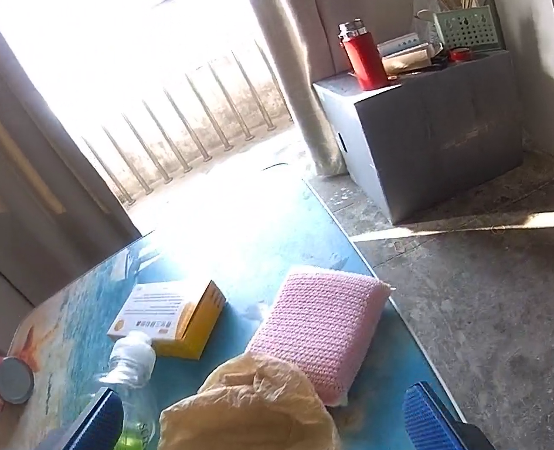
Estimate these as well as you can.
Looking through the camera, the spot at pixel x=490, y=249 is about 831 mm away.
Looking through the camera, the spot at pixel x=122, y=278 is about 479 mm away.
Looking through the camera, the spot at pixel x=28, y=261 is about 1142 mm away.
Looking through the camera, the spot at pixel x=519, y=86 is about 992 mm away.
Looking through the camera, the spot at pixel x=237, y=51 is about 1942 mm away.
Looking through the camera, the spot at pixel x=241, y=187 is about 535 mm away.
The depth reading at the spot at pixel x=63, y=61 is 1742 mm.
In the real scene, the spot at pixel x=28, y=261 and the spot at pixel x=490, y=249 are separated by 1543 mm, point to point.
